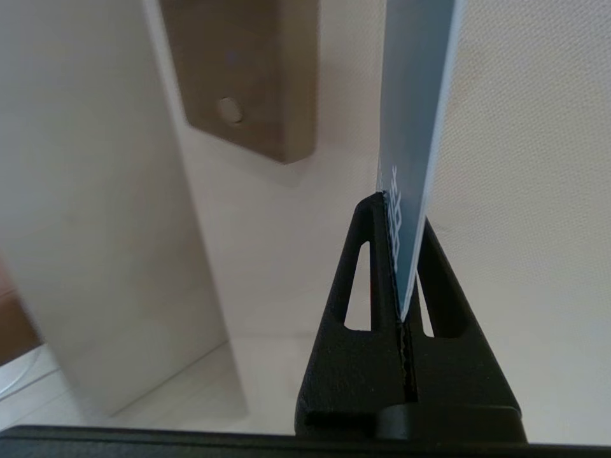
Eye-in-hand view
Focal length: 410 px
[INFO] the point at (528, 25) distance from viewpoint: 12 cm
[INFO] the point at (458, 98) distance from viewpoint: 15 cm
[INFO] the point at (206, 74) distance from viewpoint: 21 cm
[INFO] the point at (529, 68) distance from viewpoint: 13 cm
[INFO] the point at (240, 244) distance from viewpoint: 32 cm
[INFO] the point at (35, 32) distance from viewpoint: 49 cm
